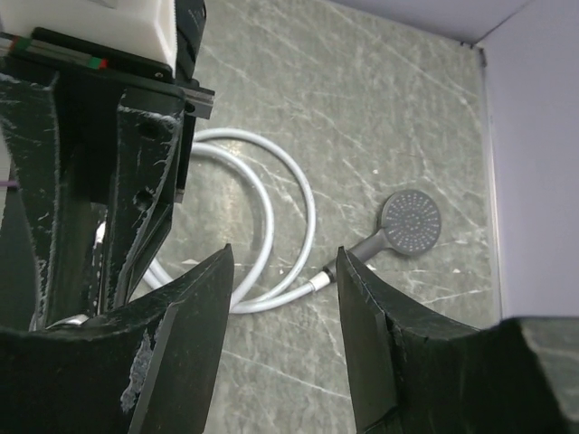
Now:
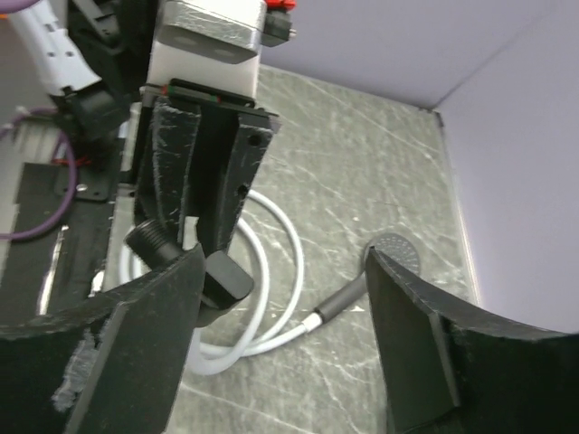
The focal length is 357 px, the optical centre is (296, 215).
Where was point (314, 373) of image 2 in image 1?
[319, 330]
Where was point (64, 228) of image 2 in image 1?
hidden
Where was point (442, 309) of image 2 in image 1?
on the gripper
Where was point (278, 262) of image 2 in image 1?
[288, 217]
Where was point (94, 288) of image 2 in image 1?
[97, 240]
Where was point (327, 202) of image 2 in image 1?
[346, 153]
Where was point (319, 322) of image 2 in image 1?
[327, 281]
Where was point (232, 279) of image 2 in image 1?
moved
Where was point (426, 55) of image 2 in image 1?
out of view
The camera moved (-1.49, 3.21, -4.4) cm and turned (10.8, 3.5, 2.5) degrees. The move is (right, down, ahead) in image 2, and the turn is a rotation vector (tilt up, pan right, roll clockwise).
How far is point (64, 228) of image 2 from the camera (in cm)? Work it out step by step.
Same point in image 1: hidden, so can't triangulate
Depth by eye ≈ 50.2 cm
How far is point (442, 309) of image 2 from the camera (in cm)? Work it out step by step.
Same point in image 1: it moves with the camera, so can't triangulate
Depth by eye ≈ 8.5 cm
